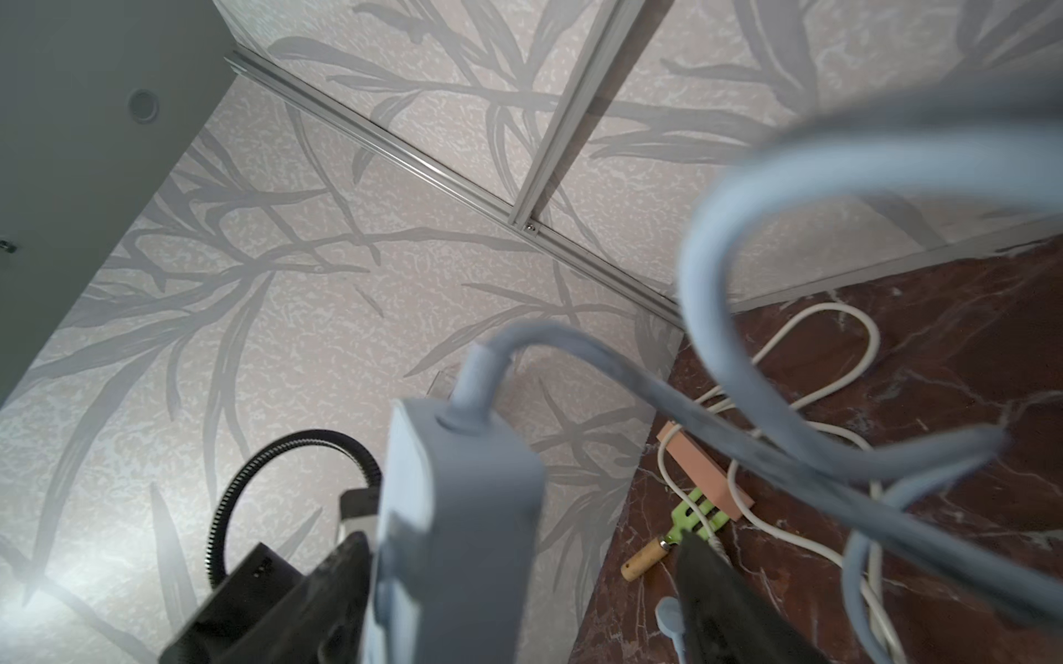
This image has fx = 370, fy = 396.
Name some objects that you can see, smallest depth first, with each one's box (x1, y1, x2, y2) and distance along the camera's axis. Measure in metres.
1. pink rectangular block: [657, 422, 754, 521]; 0.442 m
2. green spatula: [621, 489, 729, 581]; 0.513 m

